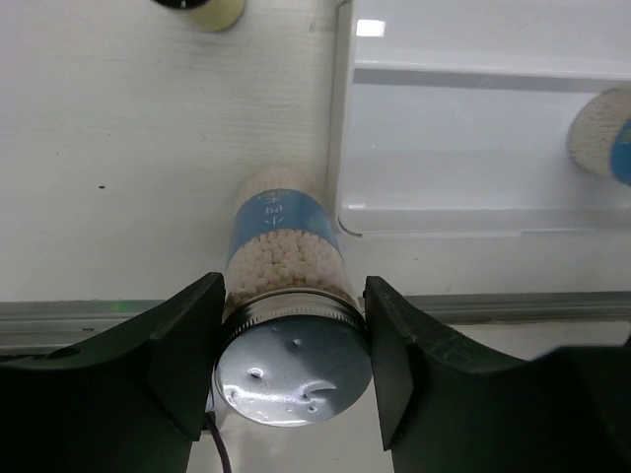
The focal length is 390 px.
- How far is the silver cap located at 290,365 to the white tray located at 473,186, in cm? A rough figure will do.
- Best guess: 22 centimeters.
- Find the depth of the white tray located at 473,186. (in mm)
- I'd say 295 millimeters.
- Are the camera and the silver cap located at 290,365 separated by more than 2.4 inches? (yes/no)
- Yes
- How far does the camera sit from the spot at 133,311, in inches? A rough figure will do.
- About 13 inches from the camera.
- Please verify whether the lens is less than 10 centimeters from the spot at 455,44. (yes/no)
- No
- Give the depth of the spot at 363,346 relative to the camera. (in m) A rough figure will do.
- Its depth is about 0.14 meters.
